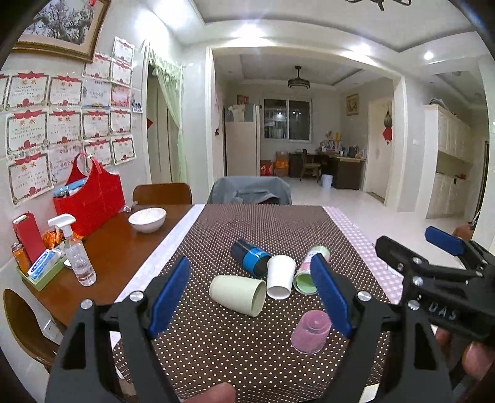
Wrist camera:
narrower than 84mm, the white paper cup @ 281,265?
Yes.
